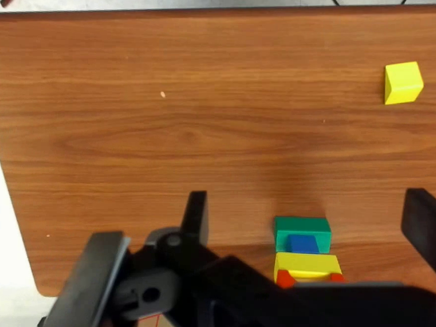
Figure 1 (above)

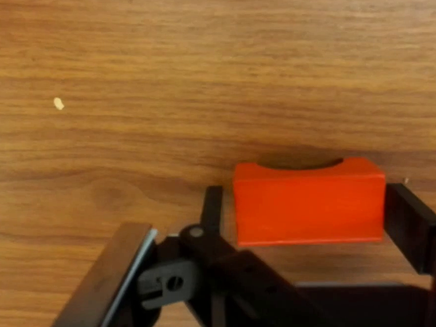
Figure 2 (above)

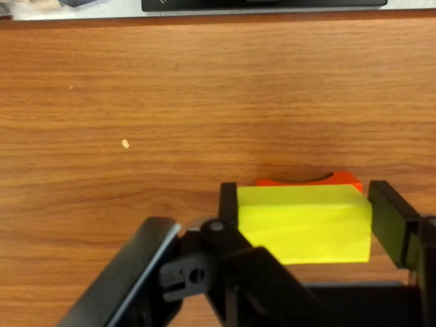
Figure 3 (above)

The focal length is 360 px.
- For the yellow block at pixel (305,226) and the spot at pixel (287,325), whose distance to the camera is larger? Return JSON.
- {"answer": "yellow block at pixel (305,226)"}
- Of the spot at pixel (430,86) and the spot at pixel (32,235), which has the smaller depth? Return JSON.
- {"answer": "spot at pixel (430,86)"}
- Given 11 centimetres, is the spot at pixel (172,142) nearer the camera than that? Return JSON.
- {"answer": false}
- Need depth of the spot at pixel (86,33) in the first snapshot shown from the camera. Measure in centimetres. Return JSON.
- {"answer_cm": 36.1}
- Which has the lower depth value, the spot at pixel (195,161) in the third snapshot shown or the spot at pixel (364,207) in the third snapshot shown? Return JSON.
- {"answer": "spot at pixel (364,207) in the third snapshot shown"}
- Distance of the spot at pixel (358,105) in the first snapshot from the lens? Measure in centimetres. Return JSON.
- {"answer_cm": 35.8}
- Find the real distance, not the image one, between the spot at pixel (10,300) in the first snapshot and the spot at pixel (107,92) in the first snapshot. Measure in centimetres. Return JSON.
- {"answer_cm": 167.9}
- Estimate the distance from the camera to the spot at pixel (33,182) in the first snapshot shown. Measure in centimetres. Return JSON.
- {"answer_cm": 42.9}
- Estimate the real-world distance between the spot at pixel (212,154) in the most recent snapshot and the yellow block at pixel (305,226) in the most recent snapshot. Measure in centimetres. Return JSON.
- {"answer_cm": 9.6}
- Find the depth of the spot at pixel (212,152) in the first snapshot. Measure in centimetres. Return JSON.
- {"answer_cm": 39.3}
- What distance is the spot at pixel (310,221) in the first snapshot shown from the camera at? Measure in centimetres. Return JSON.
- {"answer_cm": 40.6}
